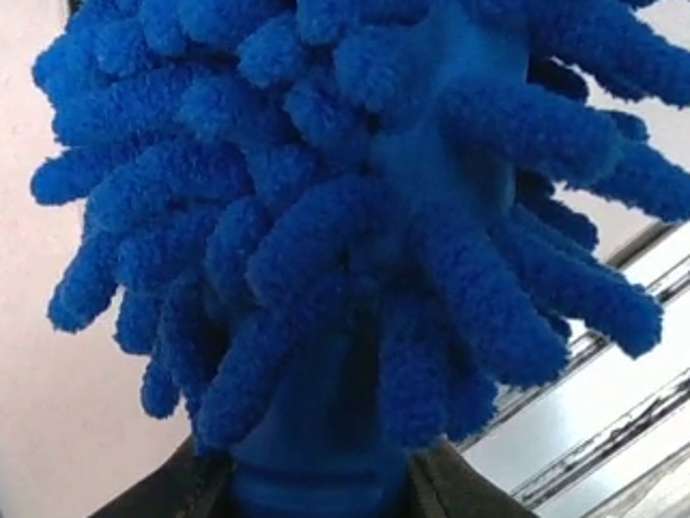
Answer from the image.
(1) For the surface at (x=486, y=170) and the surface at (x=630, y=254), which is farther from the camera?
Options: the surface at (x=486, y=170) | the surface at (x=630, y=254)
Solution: the surface at (x=630, y=254)
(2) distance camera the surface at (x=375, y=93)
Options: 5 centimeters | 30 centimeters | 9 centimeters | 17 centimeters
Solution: 9 centimeters
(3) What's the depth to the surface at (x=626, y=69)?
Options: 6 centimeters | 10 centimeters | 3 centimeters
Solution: 10 centimeters
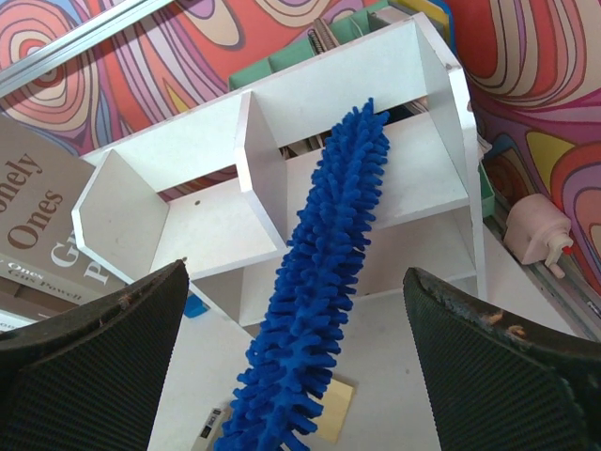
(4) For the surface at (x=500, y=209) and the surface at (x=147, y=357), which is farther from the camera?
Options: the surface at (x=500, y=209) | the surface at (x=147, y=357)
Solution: the surface at (x=500, y=209)
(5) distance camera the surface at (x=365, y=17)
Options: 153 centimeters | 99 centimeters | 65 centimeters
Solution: 65 centimeters
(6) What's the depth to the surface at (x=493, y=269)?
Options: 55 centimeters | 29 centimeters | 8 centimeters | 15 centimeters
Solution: 55 centimeters
